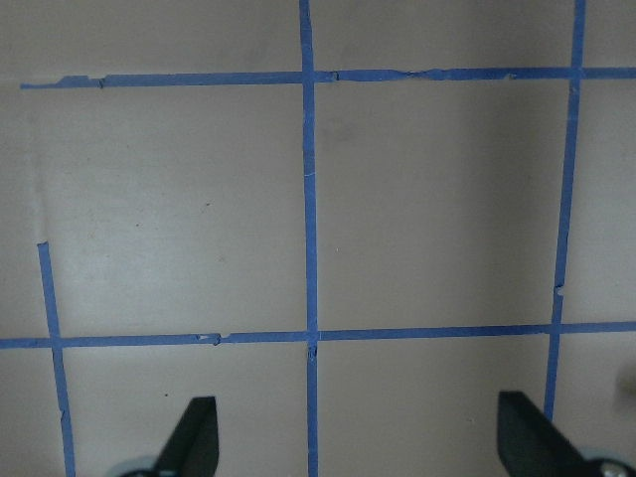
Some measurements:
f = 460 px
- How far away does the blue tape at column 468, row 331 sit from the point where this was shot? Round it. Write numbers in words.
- Eighteen inches.
